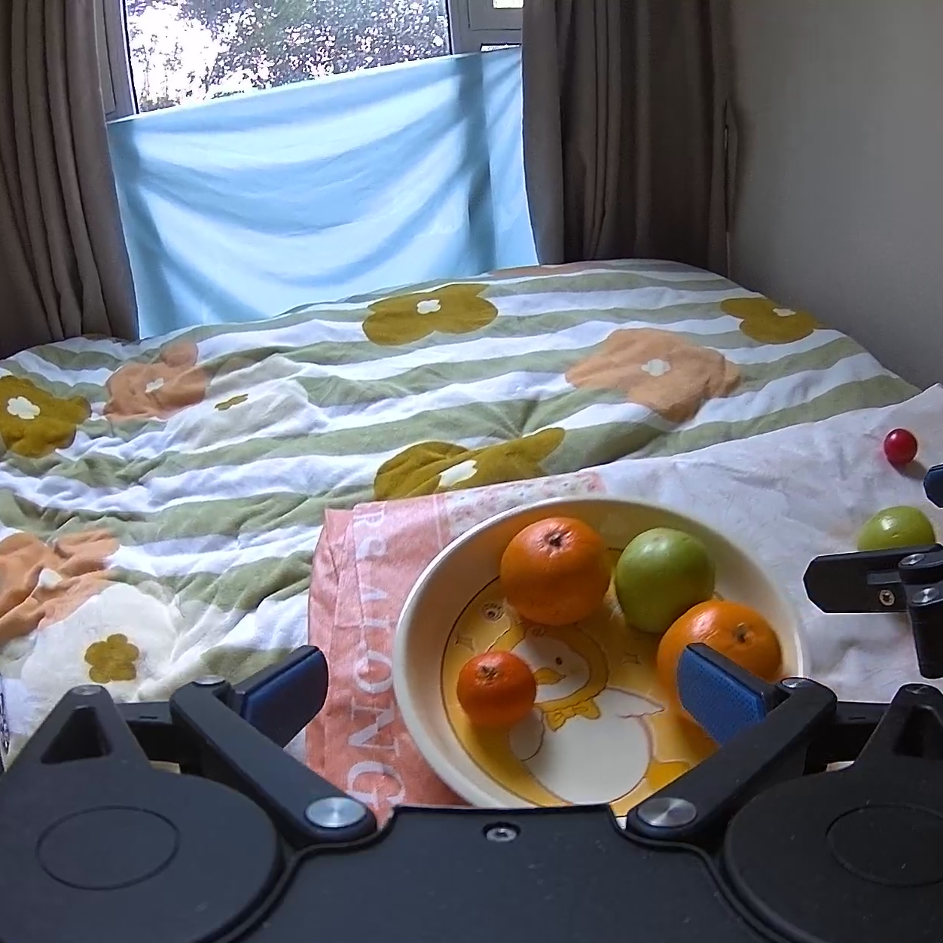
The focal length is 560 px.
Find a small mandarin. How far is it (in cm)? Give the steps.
Pixel: (496, 688)
Endpoints: (479, 654), (515, 726)
Size in the image = sqrt((515 - 479)^2 + (726 - 654)^2) = 80 px
Physical size ≈ 3.6 cm
Depth = focal length * physical size / size in the image = 560 * 3.6 / 80 = 25.2 cm
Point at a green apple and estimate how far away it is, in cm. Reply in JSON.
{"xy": [666, 578], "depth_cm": 26.2}
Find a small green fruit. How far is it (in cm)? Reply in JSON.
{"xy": [895, 529], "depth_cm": 27.4}
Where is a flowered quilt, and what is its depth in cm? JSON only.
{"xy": [288, 407], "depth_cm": 84.2}
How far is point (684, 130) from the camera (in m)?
1.188
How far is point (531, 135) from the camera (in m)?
1.168
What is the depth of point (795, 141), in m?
0.967
